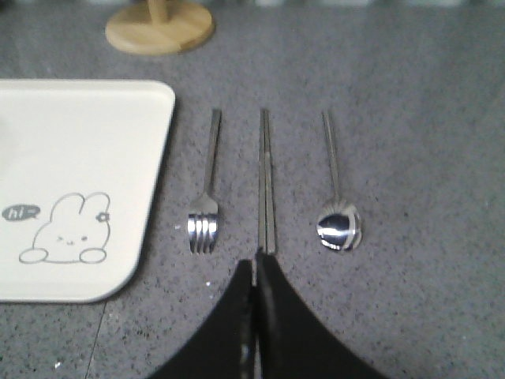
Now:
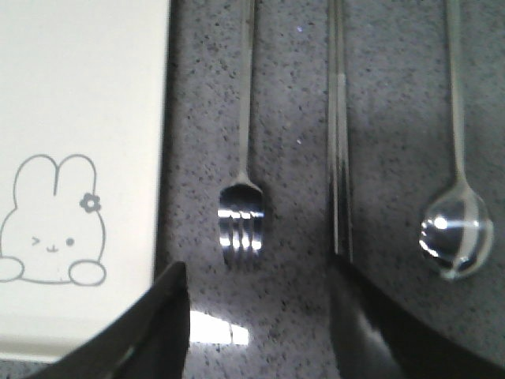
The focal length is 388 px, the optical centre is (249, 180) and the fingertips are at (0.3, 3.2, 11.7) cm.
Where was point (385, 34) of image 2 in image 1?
[292, 138]
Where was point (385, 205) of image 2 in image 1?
[296, 214]
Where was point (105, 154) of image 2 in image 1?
[117, 192]
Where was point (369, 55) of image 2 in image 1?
[284, 146]
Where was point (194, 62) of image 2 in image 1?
[180, 150]
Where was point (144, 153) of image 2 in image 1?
[143, 191]
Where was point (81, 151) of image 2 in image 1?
[102, 190]
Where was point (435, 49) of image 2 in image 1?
[321, 144]
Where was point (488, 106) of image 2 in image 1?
[354, 167]
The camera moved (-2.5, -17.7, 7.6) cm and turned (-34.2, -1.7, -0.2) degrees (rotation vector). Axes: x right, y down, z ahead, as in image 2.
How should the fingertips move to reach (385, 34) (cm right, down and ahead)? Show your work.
Match in image 1: (292, 138)
Lens distortion: small
Corrected for the turn = (292, 138) rotated by (34.2, 1.7, 0.2) degrees = (320, -151)
Disparity in y = -151 - 34 = -185 px
Pixels from centre = -151 - 180 = -331 px
Depth = (focal length · move down - pixels from centre · move ahead) / disparity = (388 · (-17.7) - (-331) · 7.6) / (-185) = (-6867.6 - (-2515.6)) / (-185) = -4352 / (-185) = 23.5 cm
Right of the camera = (x - centre x) · depth / focal length = (385 - 249) · 23.5 / 388 = 8.2 cm
Down from the camera = (y - centre y) · depth / focal length = (34 - 180) · 23.5 / 388 = -8.8 cm
From the fingertips = (right, down, depth) - fingertips = (8.2, -8.8, 23.5) - (0.3, 3.2, 11.7) = (7.9, -12.0, 11.8) cm
Between the fingers? no
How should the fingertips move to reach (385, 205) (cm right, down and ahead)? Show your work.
Match in image 1: (296, 214)
Lens distortion: small
Corrected for the turn = (296, 214) rotated by (34.2, 1.7, 0.2) degrees = (316, -37)
Disparity in y = -37 - 205 = -242 px
Pixels from centre = -37 - 180 = -217 px
Depth = (focal length · move down - pixels from centre · move ahead) / disparity = (388 · (-17.7) - (-217) · 7.6) / (-242) = (-6867.6 - (-1649.2)) / (-242) = -5218.4 / (-242) = 21.6 cm
Right of the camera = (x - centre x) · depth / focal length = (385 - 249) · 21.6 / 388 = 7.6 cm
Down from the camera = (y - centre y) · depth / focal length = (205 - 180) · 21.6 / 388 = 1.4 cm
From the fingertips = (right, down, depth) - fingertips = (7.6, 1.4, 21.6) - (0.3, 3.2, 11.7) = (7.3, -1.8, 9.9) cm
Between the fingers? no
